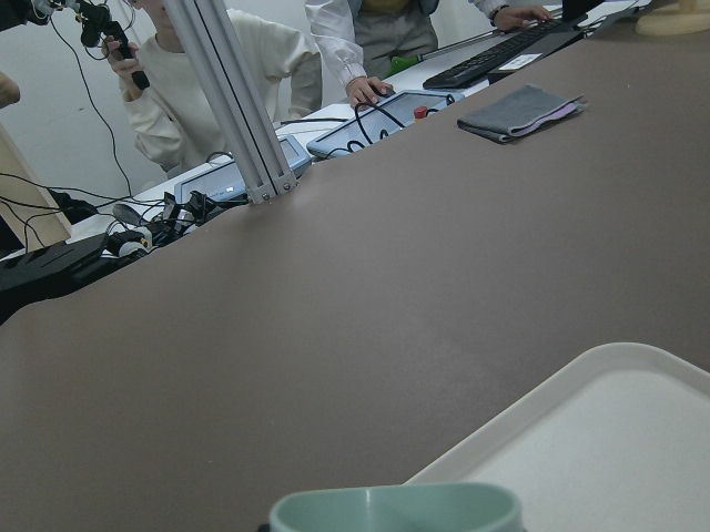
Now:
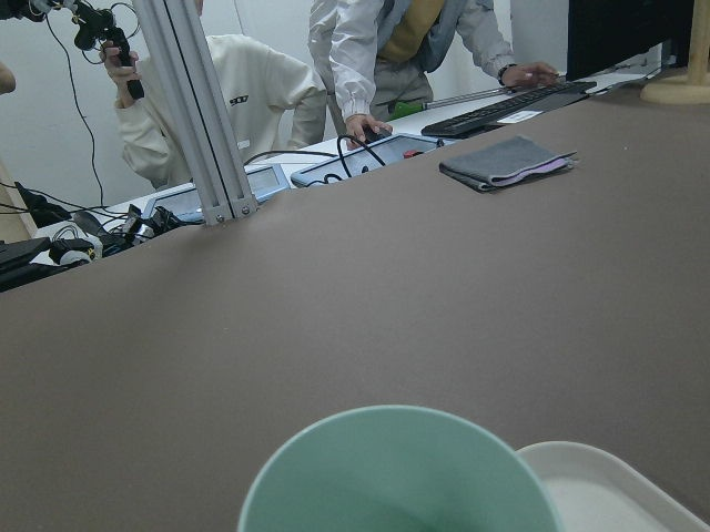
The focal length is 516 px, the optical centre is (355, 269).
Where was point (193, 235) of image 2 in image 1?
[244, 215]
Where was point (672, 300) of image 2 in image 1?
[686, 222]
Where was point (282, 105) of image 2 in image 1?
[279, 75]
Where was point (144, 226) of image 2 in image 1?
[183, 211]
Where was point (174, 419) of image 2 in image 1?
[288, 369]
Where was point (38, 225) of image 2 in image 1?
[71, 222]
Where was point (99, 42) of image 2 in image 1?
[101, 38]
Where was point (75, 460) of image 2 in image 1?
[217, 410]
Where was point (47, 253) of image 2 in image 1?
[105, 247]
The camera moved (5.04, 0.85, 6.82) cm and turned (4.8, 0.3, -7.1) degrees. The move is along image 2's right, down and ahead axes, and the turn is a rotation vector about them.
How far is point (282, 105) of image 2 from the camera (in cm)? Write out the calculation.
Match in image 1: (279, 75)
Lens distortion: small
With the camera's turn undone = (279, 75) rotated by (-4.8, -0.3, 7.1) degrees = (300, 115)
Disparity in x = 300 − 282 = 18 px
Pixels from centre = 300 − 355 = -55 px
Depth = (focal length × move right − pixels from centre × move ahead) ÷ disparity = (516 × 5.04 − (-55) × 6.82) ÷ 18 = (2600.64 − (-375.1)) ÷ 18 = 2975.74 ÷ 18 = 165.3 cm
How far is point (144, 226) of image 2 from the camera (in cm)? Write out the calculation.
Match in image 1: (183, 211)
Lens distortion: small
With the camera's turn undone = (183, 211) rotated by (-4.8, -0.3, 7.1) degrees = (187, 233)
Disparity in x = 187 − 144 = 43 px
Pixels from centre = 187 − 355 = -168 px
Depth = (focal length × move right − pixels from centre × move ahead) ÷ disparity = (516 × 5.04 − (-168) × 6.82) ÷ 43 = (2600.64 − (-1145.76)) ÷ 43 = 3746.4 ÷ 43 = 87.1 cm
